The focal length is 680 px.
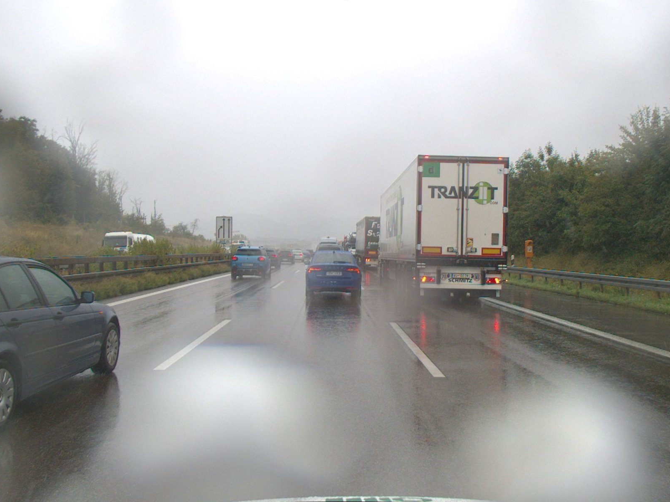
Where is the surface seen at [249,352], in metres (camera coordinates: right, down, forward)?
(-6.67, 7.57, 52.91)

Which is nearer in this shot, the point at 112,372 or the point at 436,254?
the point at 112,372

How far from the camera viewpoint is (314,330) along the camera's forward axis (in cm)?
2018

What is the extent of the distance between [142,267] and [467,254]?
1306 centimetres

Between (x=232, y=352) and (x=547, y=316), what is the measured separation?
3949cm

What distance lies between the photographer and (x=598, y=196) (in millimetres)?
30899

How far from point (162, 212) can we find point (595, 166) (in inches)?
1250

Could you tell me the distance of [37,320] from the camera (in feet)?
20.2

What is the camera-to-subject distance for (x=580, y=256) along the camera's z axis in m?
36.0

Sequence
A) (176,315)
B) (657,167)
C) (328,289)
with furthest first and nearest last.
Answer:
(176,315) > (657,167) > (328,289)

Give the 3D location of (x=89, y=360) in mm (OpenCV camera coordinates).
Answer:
(-2798, 1188, 7742)

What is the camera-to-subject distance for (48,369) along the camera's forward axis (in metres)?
6.27

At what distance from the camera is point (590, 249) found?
35.3 m

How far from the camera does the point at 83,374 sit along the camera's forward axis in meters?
7.67

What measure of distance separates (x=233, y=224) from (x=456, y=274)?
118 ft

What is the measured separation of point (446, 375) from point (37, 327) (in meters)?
4.64

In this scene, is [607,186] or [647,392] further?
[607,186]

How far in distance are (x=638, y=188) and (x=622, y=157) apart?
2605 millimetres

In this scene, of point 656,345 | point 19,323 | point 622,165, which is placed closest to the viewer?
point 19,323

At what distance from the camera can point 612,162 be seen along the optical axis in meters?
32.2

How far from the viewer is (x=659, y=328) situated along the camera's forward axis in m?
18.5

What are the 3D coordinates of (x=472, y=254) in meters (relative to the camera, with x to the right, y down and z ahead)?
(3.84, 0.09, 18.90)

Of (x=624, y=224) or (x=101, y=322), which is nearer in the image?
(x=101, y=322)
